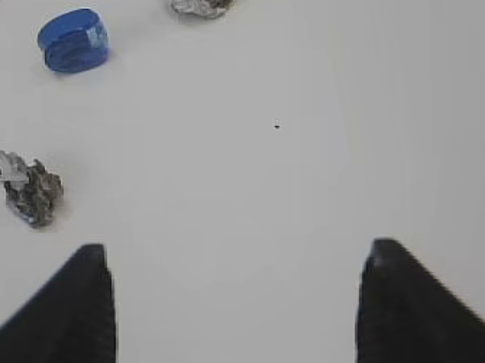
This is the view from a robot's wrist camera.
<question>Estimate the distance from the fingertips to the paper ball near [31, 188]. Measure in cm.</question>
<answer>27.1</answer>
